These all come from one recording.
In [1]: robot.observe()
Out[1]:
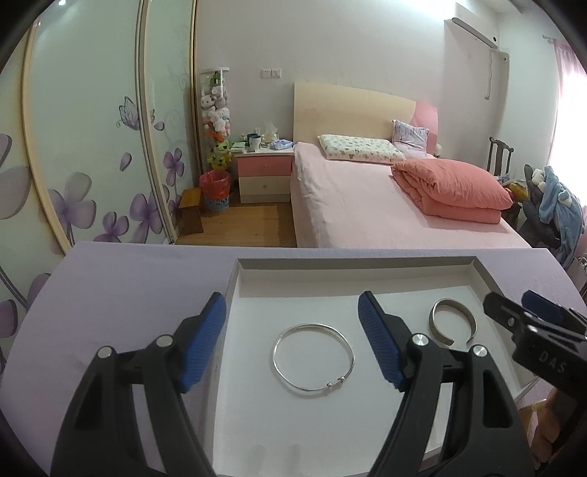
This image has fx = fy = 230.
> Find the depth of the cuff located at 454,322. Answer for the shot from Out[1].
Somewhere near 19.9cm.
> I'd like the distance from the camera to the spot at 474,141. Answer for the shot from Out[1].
I'd say 187.8cm.
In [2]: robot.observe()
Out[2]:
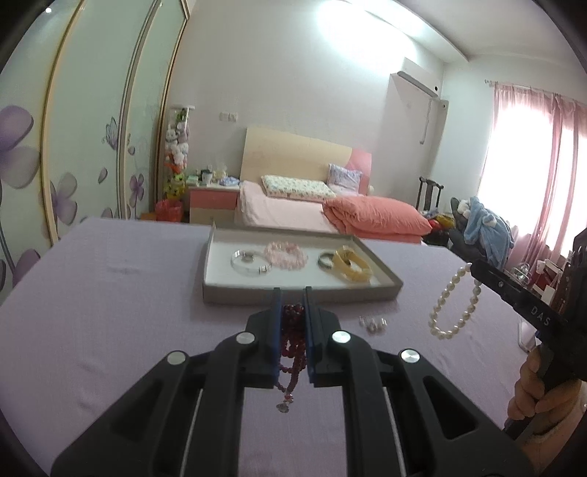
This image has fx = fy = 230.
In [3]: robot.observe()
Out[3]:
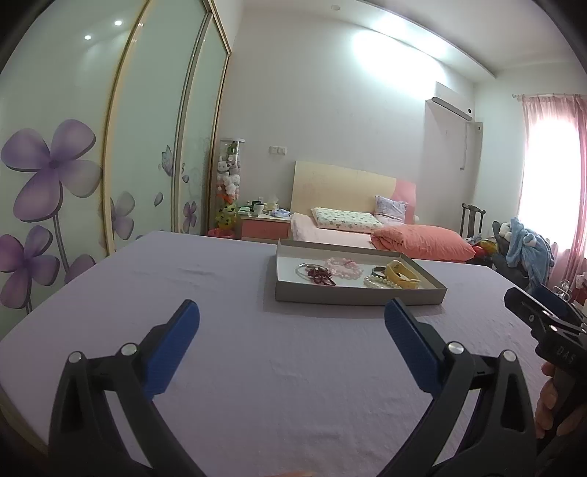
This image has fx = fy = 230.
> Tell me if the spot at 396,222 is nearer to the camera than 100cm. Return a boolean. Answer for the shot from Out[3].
False
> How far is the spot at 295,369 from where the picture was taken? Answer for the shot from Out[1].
About 17.0cm.
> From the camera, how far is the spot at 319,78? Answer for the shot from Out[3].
Somewhere near 201.7cm.
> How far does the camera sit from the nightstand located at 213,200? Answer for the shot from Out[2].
Estimated at 191.4cm.
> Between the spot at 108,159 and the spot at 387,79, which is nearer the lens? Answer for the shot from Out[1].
The closer one is the spot at 108,159.
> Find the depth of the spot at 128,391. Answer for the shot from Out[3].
The depth is 4.2cm.
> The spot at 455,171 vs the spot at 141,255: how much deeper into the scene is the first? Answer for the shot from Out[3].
The spot at 455,171 sits 203.0cm further back.
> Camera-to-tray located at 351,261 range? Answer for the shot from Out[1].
Roughly 24.3cm from the viewpoint.
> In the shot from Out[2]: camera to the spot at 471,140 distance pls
203.6cm from the camera.
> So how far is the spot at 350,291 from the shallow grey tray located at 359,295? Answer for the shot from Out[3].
It's about 1.9cm.
